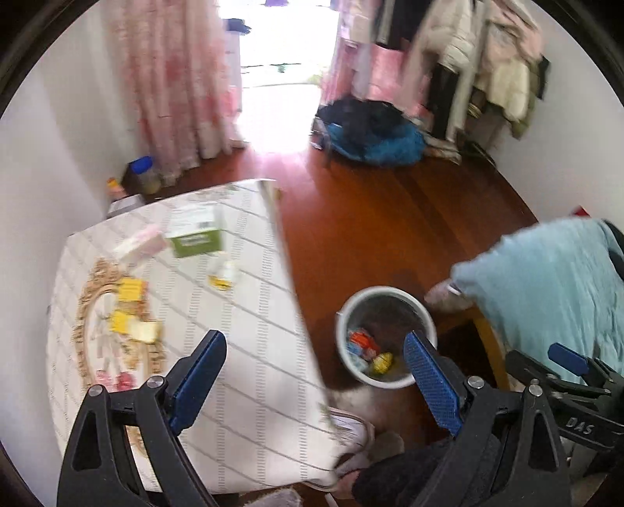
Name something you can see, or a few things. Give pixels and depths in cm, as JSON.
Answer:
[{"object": "worktop", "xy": [249, 351], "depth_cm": 31.4}]

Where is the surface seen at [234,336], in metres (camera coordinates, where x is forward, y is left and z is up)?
(0.323, 0.115, -0.103)

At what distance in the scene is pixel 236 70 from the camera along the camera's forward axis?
1226mm

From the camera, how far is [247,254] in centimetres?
39.3

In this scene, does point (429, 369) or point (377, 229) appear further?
point (377, 229)

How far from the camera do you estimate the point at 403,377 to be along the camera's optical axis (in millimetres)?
486

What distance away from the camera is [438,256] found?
971 millimetres

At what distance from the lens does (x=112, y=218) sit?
0.411 metres

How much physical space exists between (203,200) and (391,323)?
0.572 m

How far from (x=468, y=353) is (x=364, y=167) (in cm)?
106.9

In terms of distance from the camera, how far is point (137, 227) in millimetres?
404

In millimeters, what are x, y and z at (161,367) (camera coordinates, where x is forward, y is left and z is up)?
(282, 229, -152)

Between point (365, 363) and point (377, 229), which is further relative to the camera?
point (377, 229)

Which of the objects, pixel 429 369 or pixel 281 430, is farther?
pixel 281 430

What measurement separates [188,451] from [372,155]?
51.57 inches

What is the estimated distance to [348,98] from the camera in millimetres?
1052

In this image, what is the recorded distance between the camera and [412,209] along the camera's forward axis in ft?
3.626

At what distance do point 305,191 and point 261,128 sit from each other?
2.386ft
